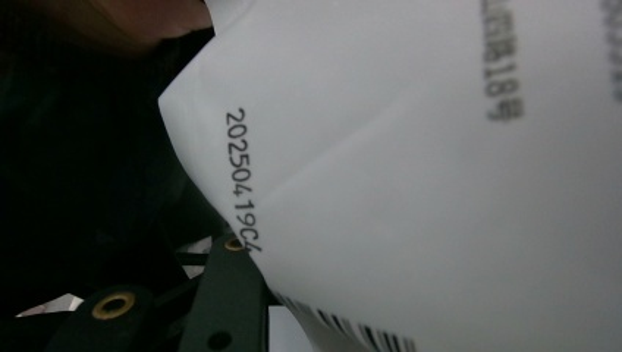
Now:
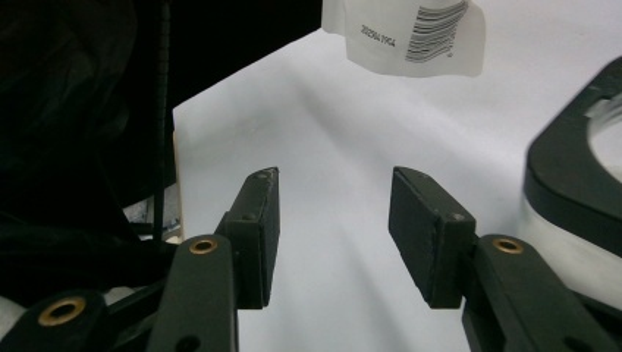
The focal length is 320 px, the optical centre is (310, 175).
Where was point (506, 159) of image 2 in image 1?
out of view
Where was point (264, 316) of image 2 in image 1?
out of view
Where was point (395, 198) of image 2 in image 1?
on the gripper
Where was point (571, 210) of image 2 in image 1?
on the gripper
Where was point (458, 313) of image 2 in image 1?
out of view
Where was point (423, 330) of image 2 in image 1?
out of view
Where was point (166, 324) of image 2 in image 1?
on the gripper
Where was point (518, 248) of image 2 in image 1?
on the gripper
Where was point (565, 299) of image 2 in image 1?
on the gripper
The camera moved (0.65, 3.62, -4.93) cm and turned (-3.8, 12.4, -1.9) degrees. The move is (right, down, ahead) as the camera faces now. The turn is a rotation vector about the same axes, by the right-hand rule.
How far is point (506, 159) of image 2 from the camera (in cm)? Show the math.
Match in image 1: out of view, so can't triangulate
Depth by eye ≈ 19.0 cm
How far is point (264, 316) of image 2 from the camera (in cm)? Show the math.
Match in image 1: out of view, so can't triangulate
Depth by eye ≈ 18.2 cm
